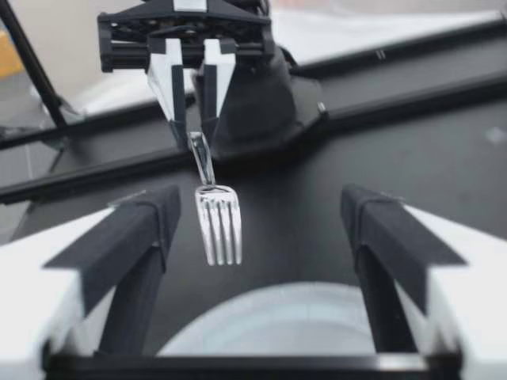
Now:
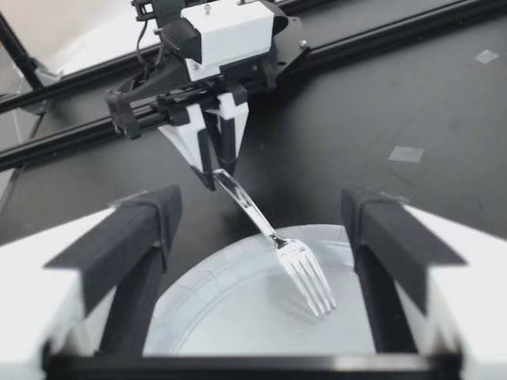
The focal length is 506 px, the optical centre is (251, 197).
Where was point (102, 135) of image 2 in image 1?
[120, 176]
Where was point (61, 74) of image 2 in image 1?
[85, 112]
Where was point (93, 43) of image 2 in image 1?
[118, 86]
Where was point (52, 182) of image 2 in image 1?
[67, 218]
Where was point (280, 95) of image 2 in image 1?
[295, 153]
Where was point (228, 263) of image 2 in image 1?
[234, 315]
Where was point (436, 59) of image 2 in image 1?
[447, 133]
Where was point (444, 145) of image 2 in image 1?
[451, 217]
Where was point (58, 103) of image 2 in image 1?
[78, 141]
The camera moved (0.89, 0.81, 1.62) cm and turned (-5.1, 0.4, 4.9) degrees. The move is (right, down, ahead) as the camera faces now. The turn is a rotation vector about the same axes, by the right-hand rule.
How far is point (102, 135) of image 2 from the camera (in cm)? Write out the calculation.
Same point in image 1: (120, 176)
Lens distortion: small
Corrected for the turn = (120, 176) rotated by (5.1, -0.4, -4.9) degrees = (112, 142)
Shift in x = 112 - 102 = 10 px
Pixels from centre = 112 - 251 = -139 px
Depth = (focal length * move right - pixels from centre * move ahead) / shift = (506 * 0.89 - (-139) * 1.62) / 10 = (450.34 - (-225.18)) / 10 = 675.52 / 10 = 67.6 cm
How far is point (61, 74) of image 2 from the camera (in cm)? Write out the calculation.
Same point in image 1: (85, 112)
Lens distortion: small
Corrected for the turn = (85, 112) rotated by (5.1, -0.4, -4.9) degrees = (69, 80)
Shift in x = 69 - 61 = 8 px, too small to triangulate
Depth: about 83.3 cm
